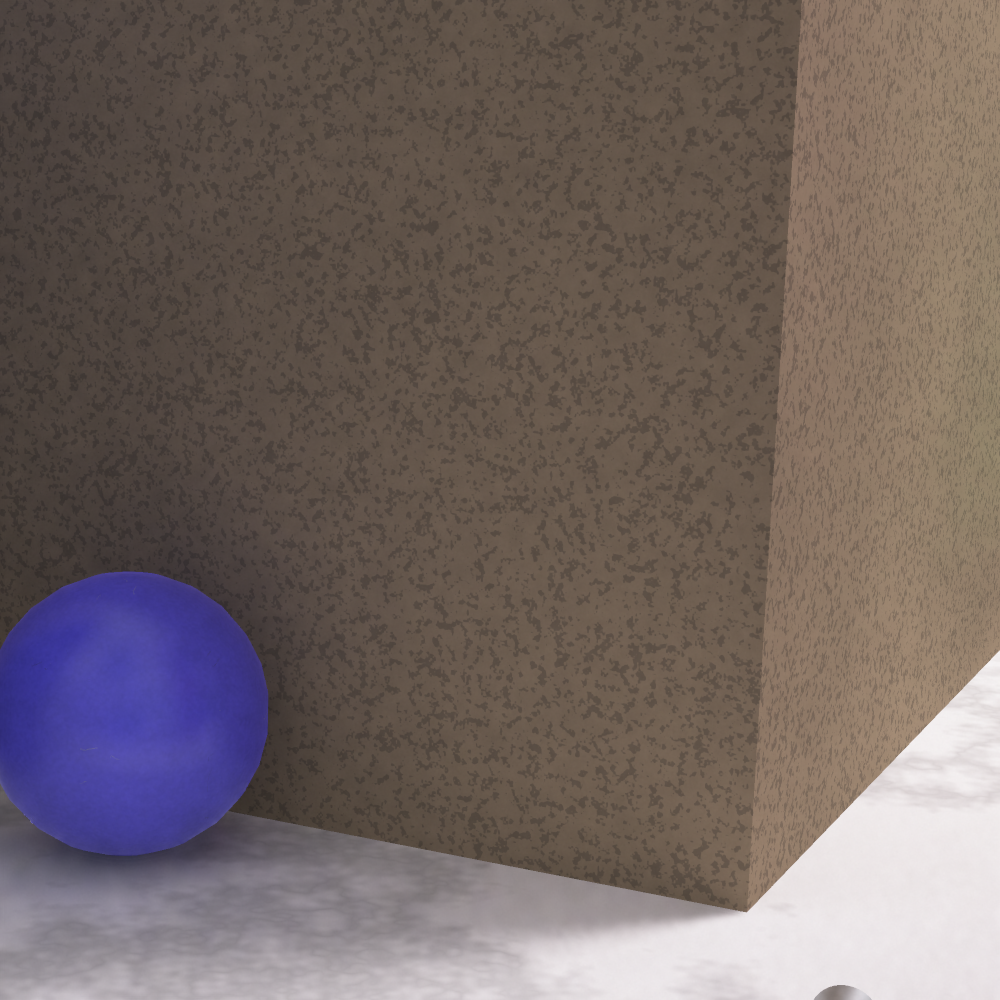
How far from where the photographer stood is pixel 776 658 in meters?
0.309

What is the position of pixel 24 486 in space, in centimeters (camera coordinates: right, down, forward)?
(-7.9, -0.2, 35.2)

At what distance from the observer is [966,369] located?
40.6cm

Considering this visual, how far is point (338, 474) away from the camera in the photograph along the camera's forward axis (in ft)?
1.072

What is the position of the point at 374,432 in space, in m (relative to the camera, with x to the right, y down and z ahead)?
(-0.019, -0.010, 0.323)

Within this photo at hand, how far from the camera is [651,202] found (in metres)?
0.299

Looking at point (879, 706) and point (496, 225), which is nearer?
point (496, 225)

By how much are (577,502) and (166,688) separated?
0.214ft

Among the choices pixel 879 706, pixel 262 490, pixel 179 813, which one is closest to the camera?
pixel 179 813

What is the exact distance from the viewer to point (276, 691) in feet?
1.108

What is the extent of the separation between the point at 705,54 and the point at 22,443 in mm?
133

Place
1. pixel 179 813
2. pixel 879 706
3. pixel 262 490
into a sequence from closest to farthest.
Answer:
pixel 179 813, pixel 262 490, pixel 879 706

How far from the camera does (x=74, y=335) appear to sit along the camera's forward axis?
1.127ft

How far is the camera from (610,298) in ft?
0.997

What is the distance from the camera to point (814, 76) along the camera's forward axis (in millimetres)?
295

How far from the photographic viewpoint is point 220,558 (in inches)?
13.32

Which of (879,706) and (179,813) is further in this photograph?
(879,706)

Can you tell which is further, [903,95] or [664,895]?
[903,95]

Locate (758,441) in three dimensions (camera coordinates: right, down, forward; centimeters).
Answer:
(3.6, -0.8, 29.8)

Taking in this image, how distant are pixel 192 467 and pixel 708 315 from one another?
0.296 ft

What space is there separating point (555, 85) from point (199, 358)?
74mm

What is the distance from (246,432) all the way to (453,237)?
0.048 m

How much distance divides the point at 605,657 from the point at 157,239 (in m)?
0.097
